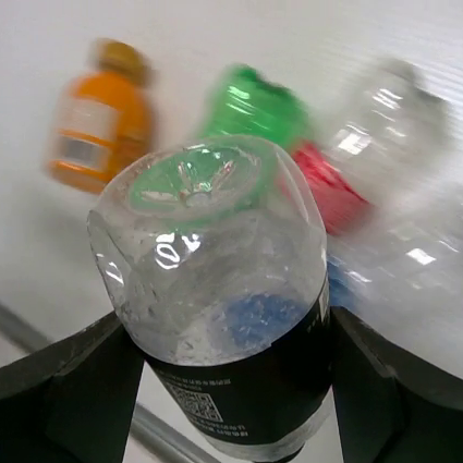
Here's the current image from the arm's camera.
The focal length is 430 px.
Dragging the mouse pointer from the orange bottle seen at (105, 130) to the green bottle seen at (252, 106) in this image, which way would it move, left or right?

right

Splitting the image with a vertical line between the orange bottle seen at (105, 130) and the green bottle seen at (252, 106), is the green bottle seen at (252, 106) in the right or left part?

right

